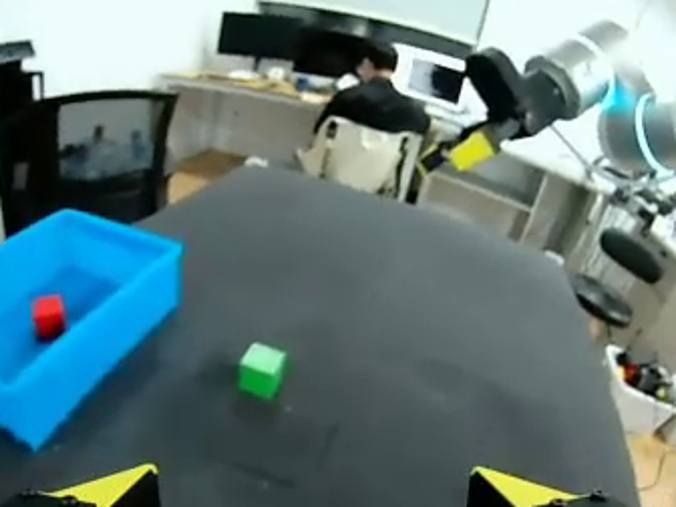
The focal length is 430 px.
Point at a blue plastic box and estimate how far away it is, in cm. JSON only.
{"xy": [115, 272], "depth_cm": 41.9}
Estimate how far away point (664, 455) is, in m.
1.42
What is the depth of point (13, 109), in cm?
125.2
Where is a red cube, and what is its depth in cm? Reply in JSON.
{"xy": [47, 308], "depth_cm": 33.2}
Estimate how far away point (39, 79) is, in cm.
133.1
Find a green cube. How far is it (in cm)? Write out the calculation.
Pixel: (262, 367)
Endpoints: (253, 395), (269, 347)
Apparent size = sqrt((269 - 253)^2 + (395 - 347)^2) = 51 px
True size ≈ 4.2 cm
Distance = focal length * true size / apparent size = 430 * 4.2 / 51 = 35.4 cm
